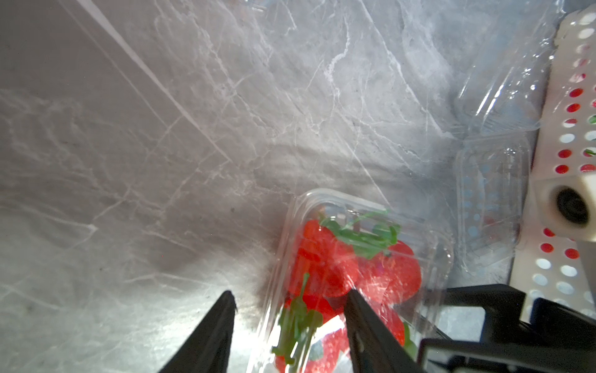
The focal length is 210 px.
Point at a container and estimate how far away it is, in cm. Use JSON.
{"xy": [493, 159], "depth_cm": 20.4}
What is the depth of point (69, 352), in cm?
9.8
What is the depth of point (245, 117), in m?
0.121
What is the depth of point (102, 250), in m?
0.101
